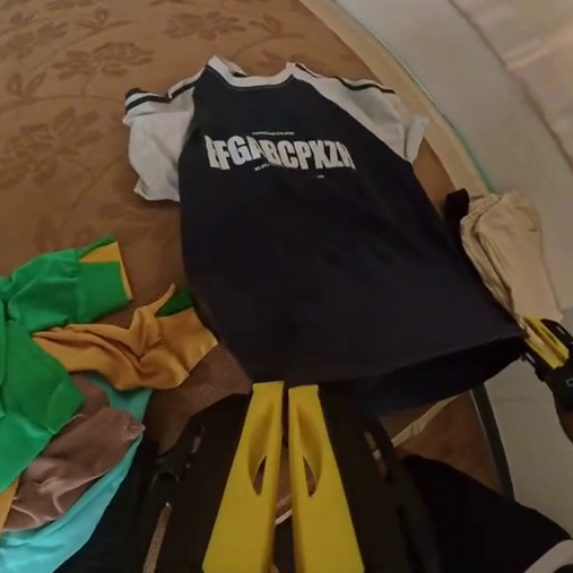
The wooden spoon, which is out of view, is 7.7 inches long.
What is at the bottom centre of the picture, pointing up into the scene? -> A gripper's jaws
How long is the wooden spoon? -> 7.7 inches
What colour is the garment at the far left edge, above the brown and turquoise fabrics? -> The garment is mostly green.
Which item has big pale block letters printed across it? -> It is a short-sleeved T-shirt.
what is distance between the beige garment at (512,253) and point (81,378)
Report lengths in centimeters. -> 93.9 cm
